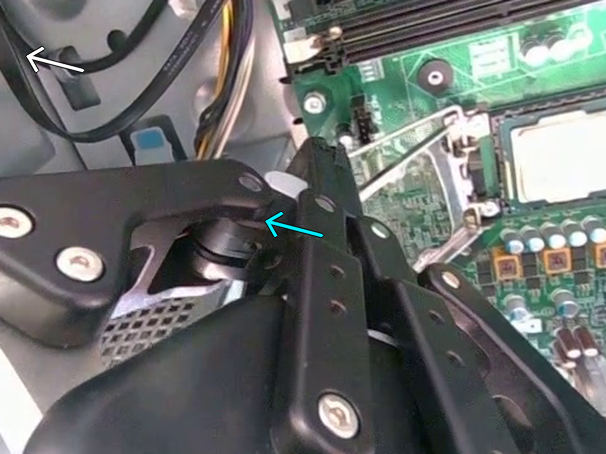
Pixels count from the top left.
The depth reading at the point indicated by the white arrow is 19.7 cm.
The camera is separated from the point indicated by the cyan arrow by 11.4 cm.
